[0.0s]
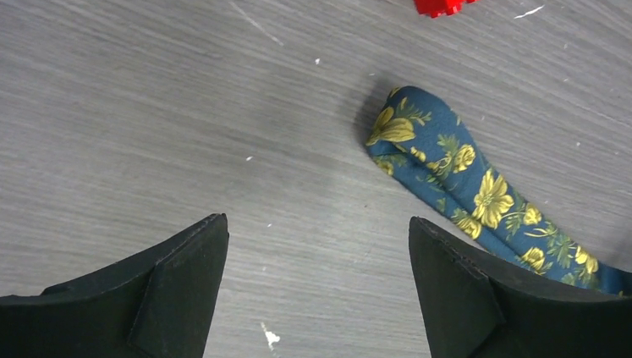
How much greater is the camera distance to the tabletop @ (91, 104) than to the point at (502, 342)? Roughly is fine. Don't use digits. Thirteen centimetres.
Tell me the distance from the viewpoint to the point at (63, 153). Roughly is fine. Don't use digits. Twenty centimetres.
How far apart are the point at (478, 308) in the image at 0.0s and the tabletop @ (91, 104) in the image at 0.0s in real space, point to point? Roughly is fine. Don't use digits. Twenty-one centimetres.
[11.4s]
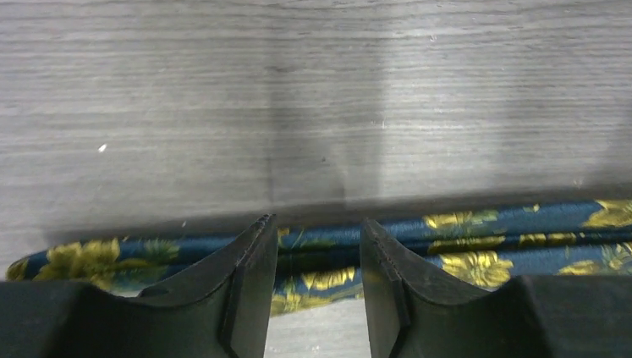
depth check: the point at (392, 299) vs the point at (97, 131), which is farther The point at (97, 131).
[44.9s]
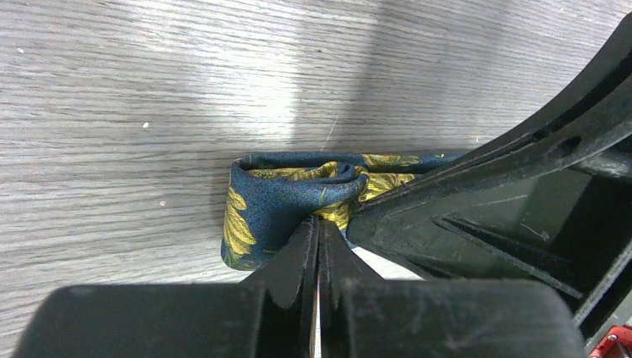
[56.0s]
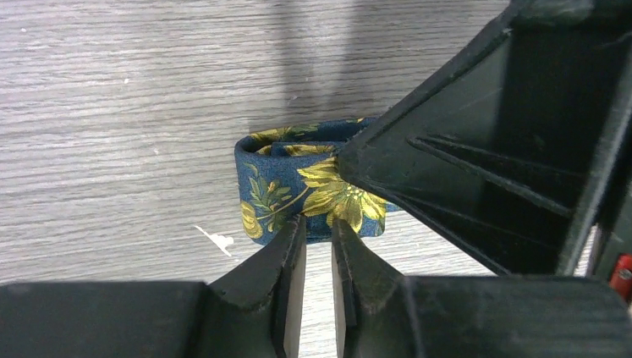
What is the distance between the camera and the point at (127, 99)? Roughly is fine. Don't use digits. Fifteen centimetres.
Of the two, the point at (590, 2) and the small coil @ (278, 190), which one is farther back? The small coil @ (278, 190).
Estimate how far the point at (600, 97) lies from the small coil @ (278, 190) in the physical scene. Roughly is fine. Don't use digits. Ten centimetres.
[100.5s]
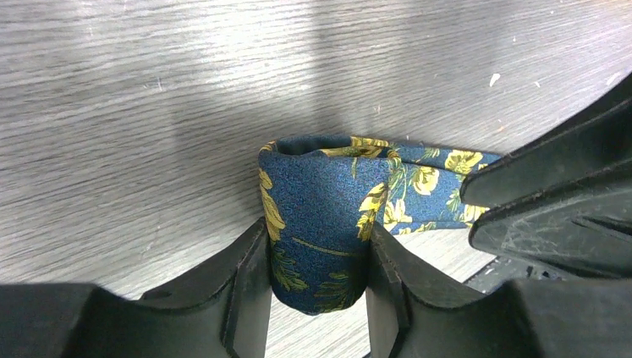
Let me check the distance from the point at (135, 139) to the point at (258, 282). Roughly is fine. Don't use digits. Six centimetres.
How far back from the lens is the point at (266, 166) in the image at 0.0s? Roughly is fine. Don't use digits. Twenty-three centimetres.
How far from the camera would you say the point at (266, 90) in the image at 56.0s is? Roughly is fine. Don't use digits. Sixteen centimetres.
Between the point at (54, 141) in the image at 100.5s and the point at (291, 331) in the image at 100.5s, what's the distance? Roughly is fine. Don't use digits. Sixteen centimetres.
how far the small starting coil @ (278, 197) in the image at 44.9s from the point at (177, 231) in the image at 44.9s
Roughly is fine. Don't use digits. Five centimetres.
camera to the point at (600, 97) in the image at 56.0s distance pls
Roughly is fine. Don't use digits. Seven centimetres.
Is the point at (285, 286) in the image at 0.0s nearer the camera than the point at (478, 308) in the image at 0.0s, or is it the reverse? The point at (478, 308) in the image at 0.0s.
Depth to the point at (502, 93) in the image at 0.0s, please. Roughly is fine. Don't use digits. Twenty-six centimetres.
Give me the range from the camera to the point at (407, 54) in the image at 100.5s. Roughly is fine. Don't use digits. Eighteen centimetres.
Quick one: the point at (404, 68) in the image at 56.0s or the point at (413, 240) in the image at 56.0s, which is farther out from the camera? The point at (413, 240) in the image at 56.0s.
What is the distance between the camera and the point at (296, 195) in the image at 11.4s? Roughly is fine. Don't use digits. Sixteen centimetres.
